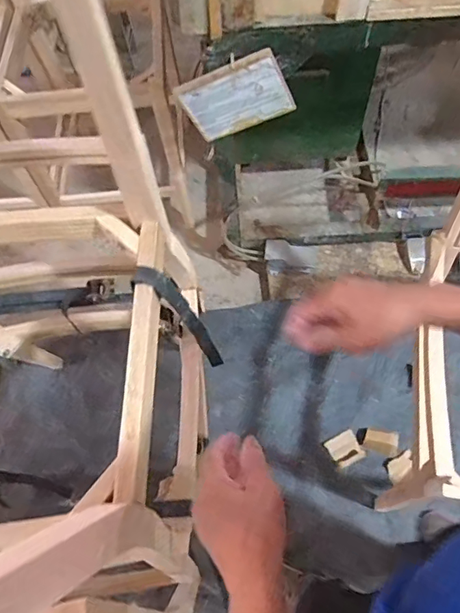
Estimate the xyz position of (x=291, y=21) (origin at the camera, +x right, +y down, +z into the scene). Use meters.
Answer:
(0.111, -0.518, 0.867)

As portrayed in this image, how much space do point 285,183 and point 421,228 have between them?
536mm

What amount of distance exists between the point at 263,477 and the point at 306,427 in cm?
98.3

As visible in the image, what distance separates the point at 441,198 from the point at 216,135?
3.012ft

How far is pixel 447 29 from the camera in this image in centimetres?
89.9

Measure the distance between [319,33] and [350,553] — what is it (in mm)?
1217

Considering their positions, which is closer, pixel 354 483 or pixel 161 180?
pixel 354 483

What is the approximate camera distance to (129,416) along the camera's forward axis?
58.1cm

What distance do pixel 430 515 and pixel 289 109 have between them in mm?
1081

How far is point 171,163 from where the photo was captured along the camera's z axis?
1.444 meters

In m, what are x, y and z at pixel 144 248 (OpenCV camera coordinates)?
(-0.122, -0.083, 0.677)

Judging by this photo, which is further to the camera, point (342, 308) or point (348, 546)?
point (348, 546)

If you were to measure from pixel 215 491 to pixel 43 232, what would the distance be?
0.496m

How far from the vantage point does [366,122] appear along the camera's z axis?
6.143 ft

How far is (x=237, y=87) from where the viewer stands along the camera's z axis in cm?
97.5

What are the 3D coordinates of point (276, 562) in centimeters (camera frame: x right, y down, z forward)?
(3.9, 21.3, 39.8)

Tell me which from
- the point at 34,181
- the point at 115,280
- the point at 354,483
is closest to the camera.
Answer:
the point at 115,280

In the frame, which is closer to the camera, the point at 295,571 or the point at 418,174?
the point at 295,571

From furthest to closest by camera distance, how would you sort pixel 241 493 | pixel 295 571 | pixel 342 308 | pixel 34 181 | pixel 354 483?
pixel 34 181, pixel 354 483, pixel 295 571, pixel 342 308, pixel 241 493

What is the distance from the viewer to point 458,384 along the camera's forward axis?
1.424 metres

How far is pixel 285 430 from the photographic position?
1401mm

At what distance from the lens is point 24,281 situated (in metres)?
1.001

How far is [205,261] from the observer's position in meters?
1.637
